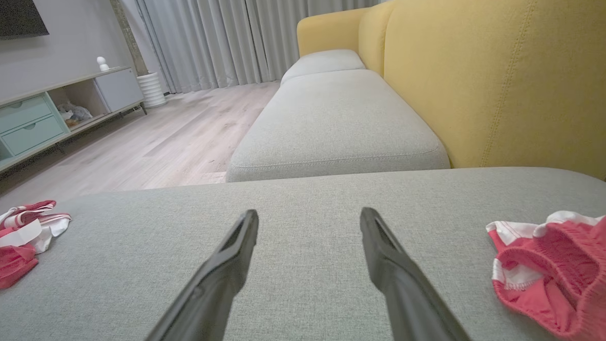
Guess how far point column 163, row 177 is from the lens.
The distance from the camera to point column 163, row 177 is 4.6 ft.
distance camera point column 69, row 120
The depth of point column 69, row 120 is 7.0 ft.
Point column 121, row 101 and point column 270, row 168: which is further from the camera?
Between point column 121, row 101 and point column 270, row 168, the one lying at greater depth is point column 121, row 101.
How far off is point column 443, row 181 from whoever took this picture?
The distance from the camera to point column 443, row 181 is 1.3 ft.
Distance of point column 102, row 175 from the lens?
Seen from the camera, point column 102, row 175 lies at a depth of 5.2 ft.
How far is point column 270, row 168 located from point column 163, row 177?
Straight-line distance, point column 270, row 168 to point column 163, row 177: 3.5 ft.
